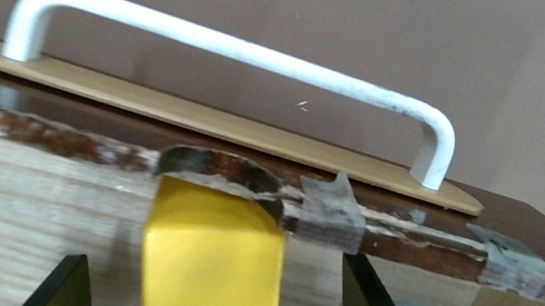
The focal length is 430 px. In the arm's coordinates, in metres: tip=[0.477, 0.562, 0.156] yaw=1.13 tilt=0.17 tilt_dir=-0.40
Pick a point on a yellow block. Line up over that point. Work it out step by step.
Yellow block: pixel (212, 265)
Spot straight below the gripper: (216, 260)
Offset right in the picture ≈ 0.001 m
Offset up in the picture ≈ 0.021 m
Picture right, in the arm's axes = (cos(yaw), sin(yaw)) = (cos(1.13), sin(1.13)) = (0.427, 0.904)
Picture up, in the arm's axes = (-sin(yaw), cos(yaw)) = (-0.904, 0.427)
Move = offset right × picture right + offset up × picture up = 0.001 × (0.427, 0.904) + 0.021 × (-0.904, 0.427) = (-0.019, 0.010) m
Target = tip + move = (0.477, 0.562) + (-0.019, 0.010) = (0.458, 0.572) m
Distance to move = √((-0.019)² + 0.010²) = 0.021 m
Lined up before the move (within 0.02 m)? 0.021 ≥ 0.02, so no
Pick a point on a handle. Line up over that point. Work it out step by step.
Handle: pixel (233, 52)
Spot straight below the gripper: (216, 260)
Offset right in the picture ≈ 0.008 m
Offset up in the picture ≈ 0.079 m
Picture right, in the arm's axes = (cos(yaw), sin(yaw)) = (cos(1.13), sin(1.13)) = (0.427, 0.904)
Picture up, in the arm's axes = (-sin(yaw), cos(yaw)) = (-0.904, 0.427)
Move = offset right × picture right + offset up × picture up = 0.008 × (0.427, 0.904) + 0.079 × (-0.904, 0.427) = (-0.068, 0.041) m
Target = tip + move = (0.477, 0.562) + (-0.068, 0.041) = (0.409, 0.603) m
Distance to move = √((-0.068)² + 0.041²) = 0.079 m
Lined up before the move (within 0.02 m)? 0.079 ≥ 0.02, so no
